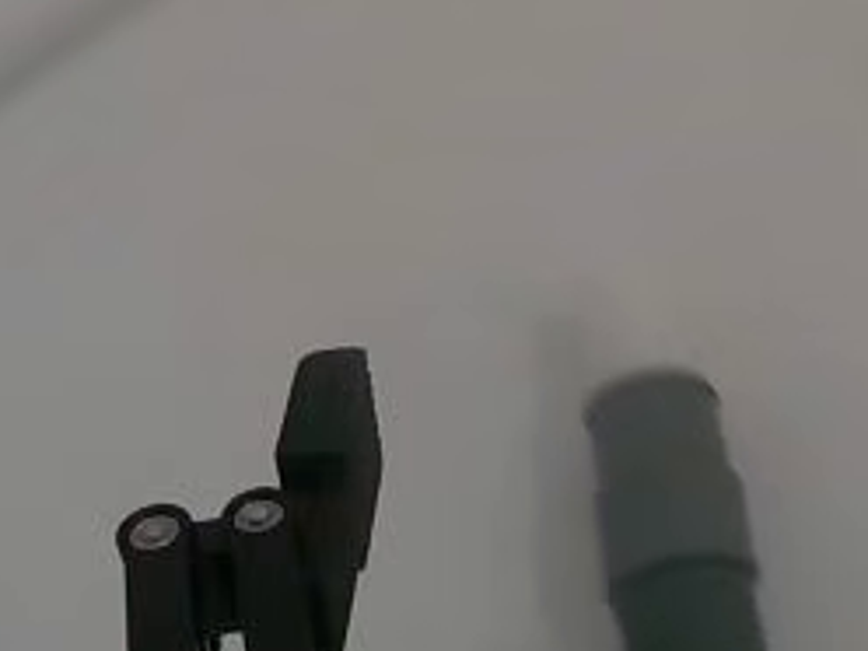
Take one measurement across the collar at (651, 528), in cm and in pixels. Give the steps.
Physical size ≈ 2.8 cm
Opposite edges: (600, 535), (746, 517)
Size in the image = √((746 − 600)² + (535 − 517)²) = 147 px
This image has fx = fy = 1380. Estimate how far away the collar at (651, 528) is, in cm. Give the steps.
Distance = focal length × physical size ÷ size in the image = 1380 × 2.8 ÷ 147 = 26.3 cm
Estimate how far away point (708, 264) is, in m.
0.300
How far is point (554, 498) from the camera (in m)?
0.270
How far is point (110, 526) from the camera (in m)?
0.273
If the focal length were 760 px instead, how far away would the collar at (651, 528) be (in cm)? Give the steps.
Distance = focal length × physical size ÷ size in the image = 760 × 2.8 ÷ 147 = 14.5 cm
